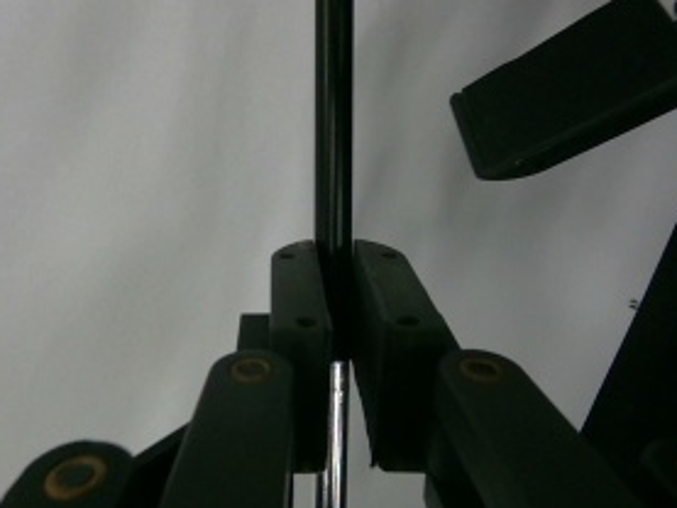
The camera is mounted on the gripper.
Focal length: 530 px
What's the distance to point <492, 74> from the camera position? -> 0.116 meters
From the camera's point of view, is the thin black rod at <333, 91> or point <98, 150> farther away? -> point <98, 150>
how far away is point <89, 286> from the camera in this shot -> 0.148 meters
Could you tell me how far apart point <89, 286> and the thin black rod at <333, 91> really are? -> 0.100 meters
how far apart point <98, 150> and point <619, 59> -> 0.128 meters
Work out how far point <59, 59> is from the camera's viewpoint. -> 0.142 meters
